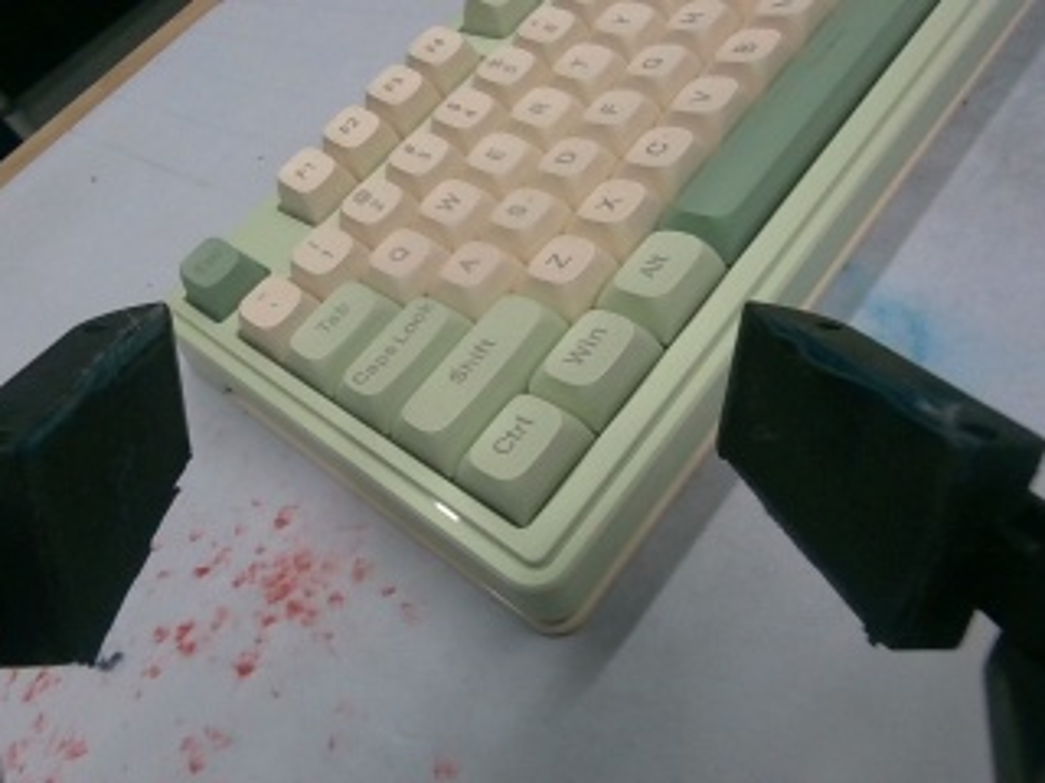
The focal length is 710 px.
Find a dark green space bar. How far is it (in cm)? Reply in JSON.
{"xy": [742, 184], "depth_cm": 14.8}
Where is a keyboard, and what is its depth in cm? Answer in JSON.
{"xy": [609, 171], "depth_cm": 16.9}
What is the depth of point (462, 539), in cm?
13.3
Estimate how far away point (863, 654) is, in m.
0.117
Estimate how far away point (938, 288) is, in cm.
14.9
